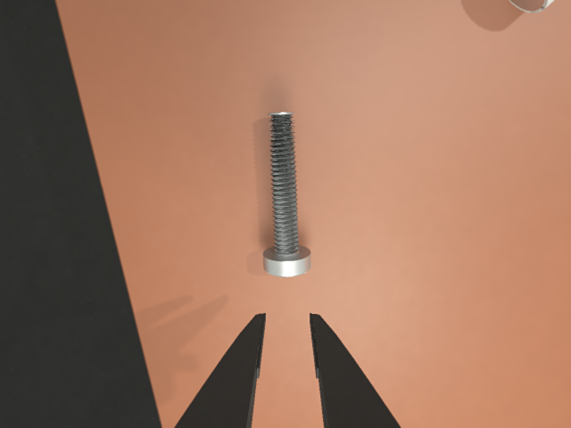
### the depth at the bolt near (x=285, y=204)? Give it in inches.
Maybe 8.9 in.

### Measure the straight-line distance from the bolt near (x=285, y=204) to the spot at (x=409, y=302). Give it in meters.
Looks like 0.114 m.

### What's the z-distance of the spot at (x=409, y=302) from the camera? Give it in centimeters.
It's roughly 26.0 cm from the lens.

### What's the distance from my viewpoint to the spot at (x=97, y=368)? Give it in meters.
Looks like 1.415 m.

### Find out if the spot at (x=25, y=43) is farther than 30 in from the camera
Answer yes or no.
yes

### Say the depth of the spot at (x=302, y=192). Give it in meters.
Its depth is about 0.244 m.

